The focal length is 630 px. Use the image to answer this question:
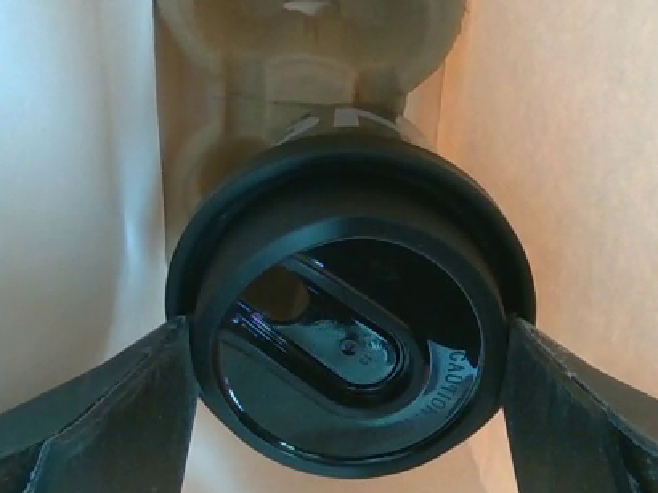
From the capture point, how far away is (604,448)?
0.06 metres

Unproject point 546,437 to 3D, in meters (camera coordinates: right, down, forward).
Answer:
(0.029, 0.025, 0.083)

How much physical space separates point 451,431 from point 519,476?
4.6 cm

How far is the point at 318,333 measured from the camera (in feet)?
0.46

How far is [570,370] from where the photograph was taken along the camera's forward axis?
9.7 cm

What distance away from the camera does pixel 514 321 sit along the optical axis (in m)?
0.12

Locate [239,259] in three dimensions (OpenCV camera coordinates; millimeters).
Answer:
(-18, 3, 131)

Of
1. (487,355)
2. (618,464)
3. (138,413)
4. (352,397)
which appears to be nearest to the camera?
(618,464)

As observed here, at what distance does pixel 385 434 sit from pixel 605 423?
0.08 meters

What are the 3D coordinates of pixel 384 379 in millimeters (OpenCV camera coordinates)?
(13, 30, 143)

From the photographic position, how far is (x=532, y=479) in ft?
0.30

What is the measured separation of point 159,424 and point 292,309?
0.05 meters

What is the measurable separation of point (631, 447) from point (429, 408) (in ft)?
0.26

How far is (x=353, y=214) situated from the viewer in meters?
0.13

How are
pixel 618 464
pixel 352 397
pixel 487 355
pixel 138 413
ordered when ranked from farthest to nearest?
1. pixel 352 397
2. pixel 487 355
3. pixel 138 413
4. pixel 618 464

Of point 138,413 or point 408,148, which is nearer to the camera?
point 138,413

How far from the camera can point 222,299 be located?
5.18 inches

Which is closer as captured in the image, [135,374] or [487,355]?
[135,374]

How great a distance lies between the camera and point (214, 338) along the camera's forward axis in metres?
0.12

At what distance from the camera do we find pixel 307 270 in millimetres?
135

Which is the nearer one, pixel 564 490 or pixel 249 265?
pixel 564 490

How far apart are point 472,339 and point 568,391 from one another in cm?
4.4
